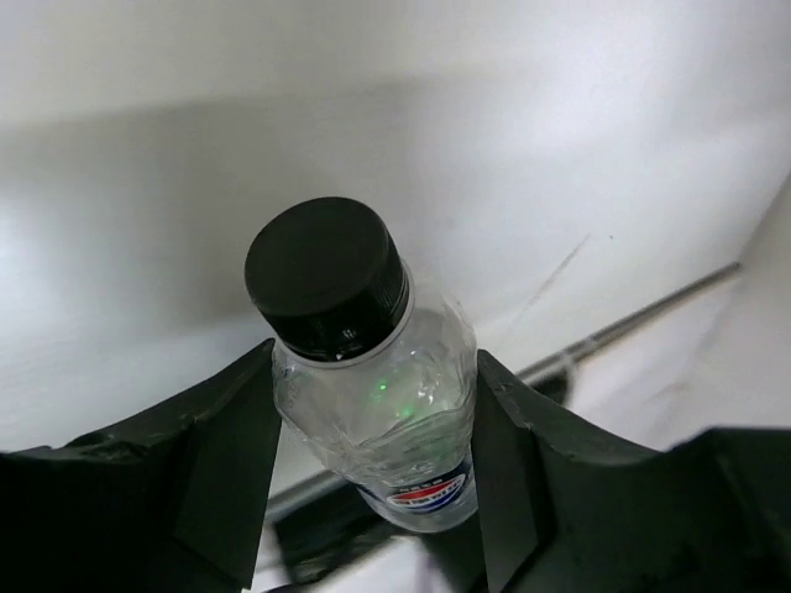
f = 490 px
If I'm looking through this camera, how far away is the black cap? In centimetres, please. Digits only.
9.5

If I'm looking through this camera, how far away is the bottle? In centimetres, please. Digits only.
11.1

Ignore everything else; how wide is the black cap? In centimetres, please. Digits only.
3.0

